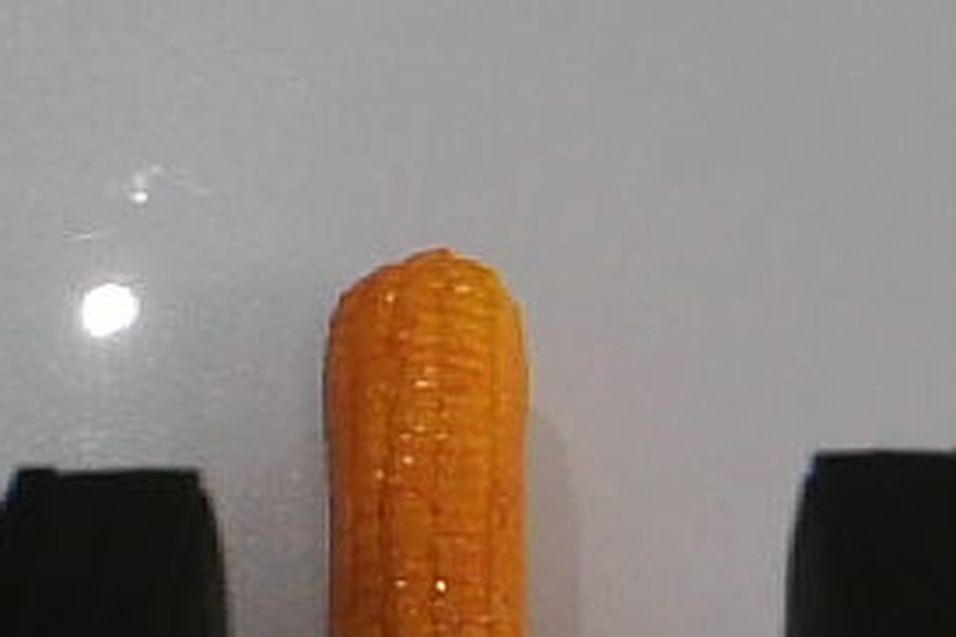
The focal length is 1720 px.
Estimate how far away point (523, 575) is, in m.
0.340
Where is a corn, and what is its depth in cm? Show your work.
Position in the image: (425, 337)
Endpoints: (330, 598), (523, 598)
Size in pixels = 523 - 330 = 193 px
Actual size ≈ 3.7 cm
Depth = focal length · actual size / size in pixels = 1720 · 3.7 / 193 = 33.0 cm
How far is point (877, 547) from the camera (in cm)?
10.5
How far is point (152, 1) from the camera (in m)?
0.468
